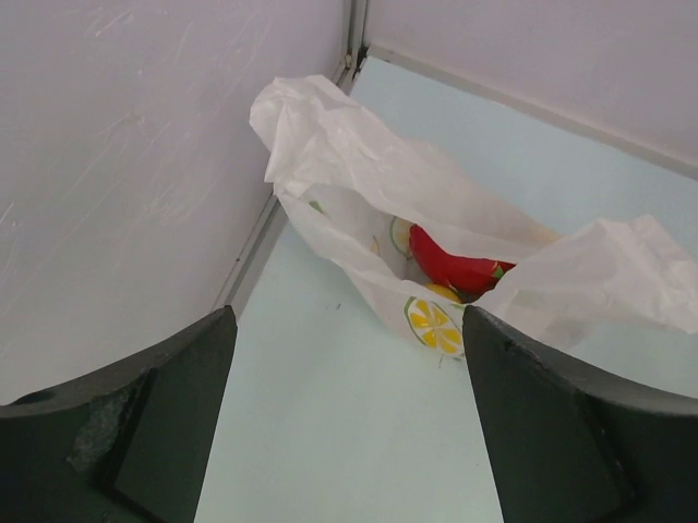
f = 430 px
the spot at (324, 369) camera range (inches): 19.7
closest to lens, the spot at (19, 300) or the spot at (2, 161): spot at (2, 161)
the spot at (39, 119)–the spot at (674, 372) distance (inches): 26.5
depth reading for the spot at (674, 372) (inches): 20.7
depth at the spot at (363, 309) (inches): 20.7
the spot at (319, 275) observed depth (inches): 21.1
